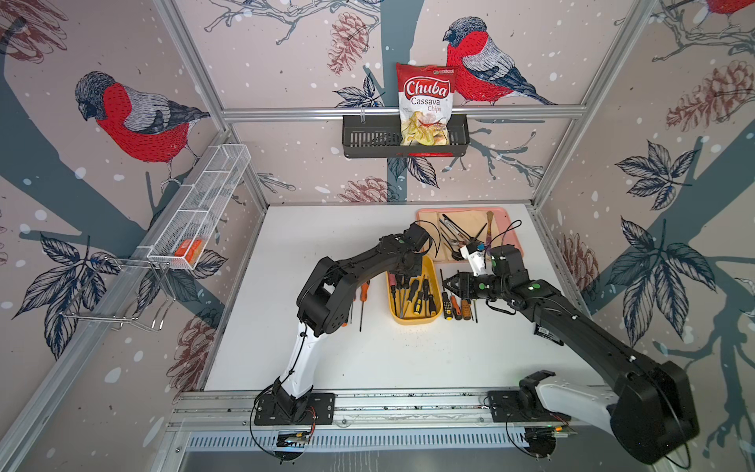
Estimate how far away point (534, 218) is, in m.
1.205
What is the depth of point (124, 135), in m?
0.632
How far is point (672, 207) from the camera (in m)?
0.689
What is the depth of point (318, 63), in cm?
86.9
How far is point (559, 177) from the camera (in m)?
1.136
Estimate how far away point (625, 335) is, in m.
0.824
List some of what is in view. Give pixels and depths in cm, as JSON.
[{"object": "brown handled screwdriver", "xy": [466, 311], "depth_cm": 90.1}, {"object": "Chuba cassava chips bag", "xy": [426, 92], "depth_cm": 83.0}, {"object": "white wire mesh shelf", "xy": [184, 230], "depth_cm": 74.1}, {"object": "black spoon", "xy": [473, 241], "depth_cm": 109.5}, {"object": "orange item in shelf", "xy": [195, 247], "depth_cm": 67.9}]
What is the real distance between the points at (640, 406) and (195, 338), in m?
1.013
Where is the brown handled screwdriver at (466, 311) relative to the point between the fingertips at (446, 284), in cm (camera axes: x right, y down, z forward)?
8.2, 10.4, 8.7
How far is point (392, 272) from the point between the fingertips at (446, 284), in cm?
17.1
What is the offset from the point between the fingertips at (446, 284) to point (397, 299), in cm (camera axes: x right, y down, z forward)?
-13.5, 7.5, 12.5
